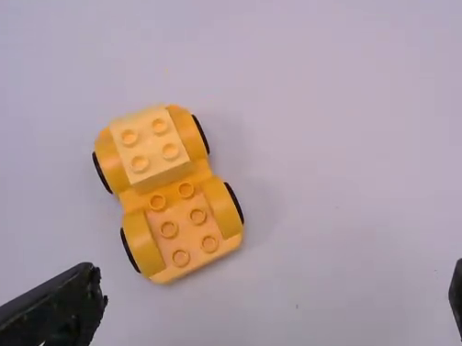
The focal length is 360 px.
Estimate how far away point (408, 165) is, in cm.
24.1
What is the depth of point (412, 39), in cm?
29.1
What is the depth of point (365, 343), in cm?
19.3
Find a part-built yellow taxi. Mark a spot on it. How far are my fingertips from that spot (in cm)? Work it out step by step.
Where the fingertips would meet: at (276, 282), depth ≈ 9.5 cm
Part-built yellow taxi: at (170, 203), depth ≈ 19.2 cm
Ahead = object depth - fingertip depth = 19.2 - 9.5 = 9.7 cm
Right of the fingertips ≈ -5.6 cm
Down from the fingertips ≈ -0.6 cm
Distance = √(ahead² + right² + down²) = √(9.7² + (-5.6)² + (-0.6)²) = 11.2 cm
